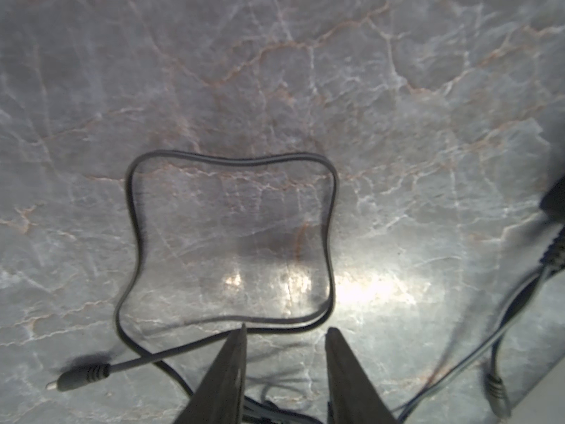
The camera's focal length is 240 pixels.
Prompt: How far is point column 317, row 107 from me, looking through this camera? Report lengths in cm. Return JSON.
Response: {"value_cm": 8}

Prompt: need distance point column 122, row 352 to point column 317, row 107
Report lengths in cm. Return JSON.
Response: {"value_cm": 14}

Prompt: How much is the distance from the bench at column 304, row 92 to point column 164, row 355? Report lengths in cm. Return JSON.
Response: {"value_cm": 13}

Prompt: How much more distant than the bench at column 304, row 92 is point column 185, row 353? Report lengths in cm. Return JSON.
Response: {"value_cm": 4}

